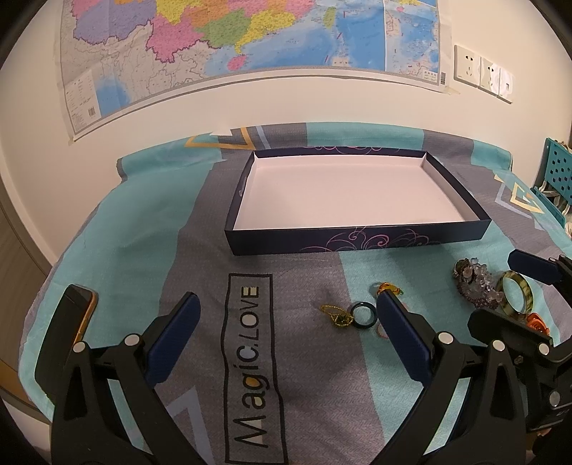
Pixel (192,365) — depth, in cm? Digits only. 12.7
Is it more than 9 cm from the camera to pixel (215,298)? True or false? True.
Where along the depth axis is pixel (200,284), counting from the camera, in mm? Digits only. 183
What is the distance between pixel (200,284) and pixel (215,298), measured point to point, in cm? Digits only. 2.2
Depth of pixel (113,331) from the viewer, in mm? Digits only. 141
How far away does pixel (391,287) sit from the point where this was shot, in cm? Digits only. 16.3
